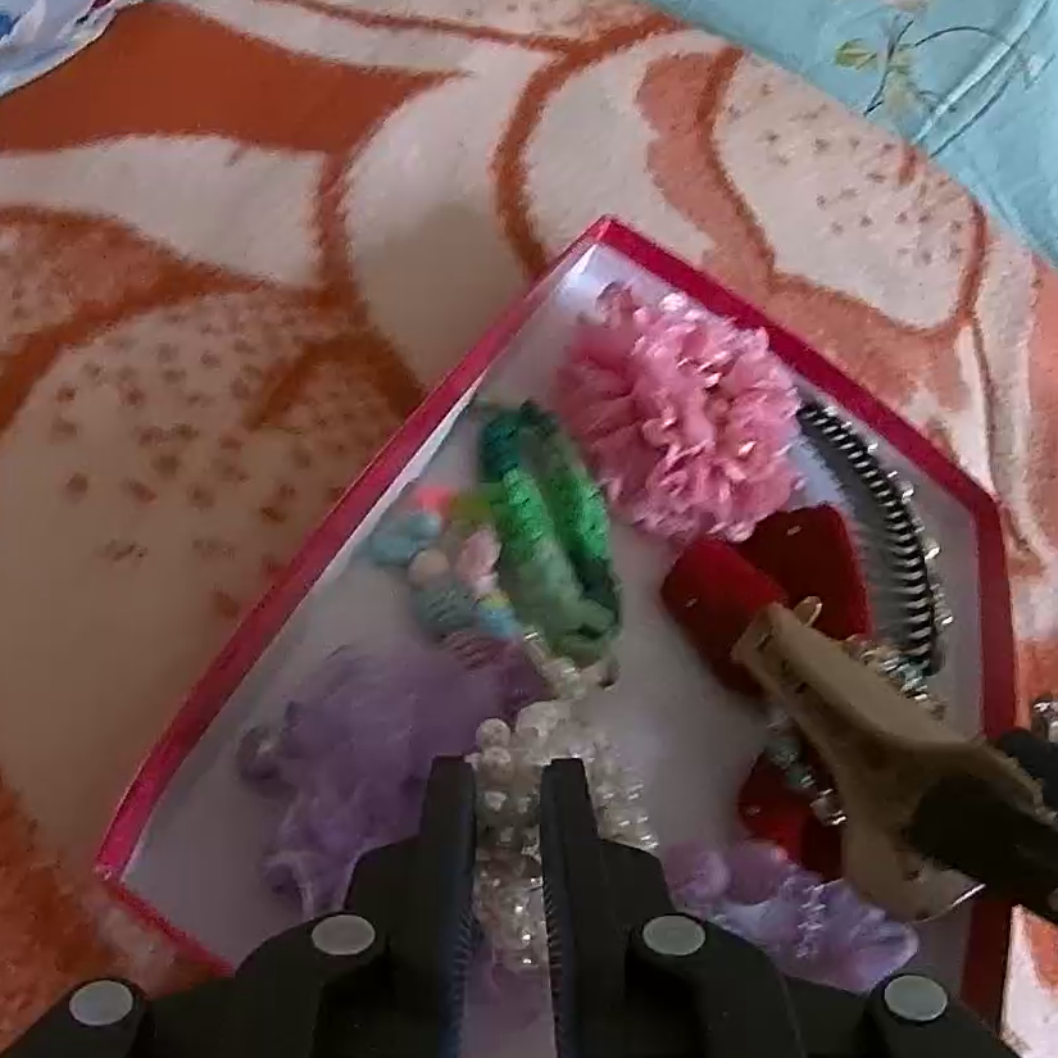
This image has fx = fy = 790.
How much jaw opening does the pink flower at (680, 405) require?
(A) 7.8 centimeters
(B) 4.2 centimeters
(C) 14.4 centimeters
(D) 2.3 centimeters
Answer: A
What distance separates the pink flower at (680, 405) from the red-rimmed box at (189, 827)?
(A) 24.0 centimeters
(B) 34.4 centimeters
(C) 16.7 centimeters
Answer: C
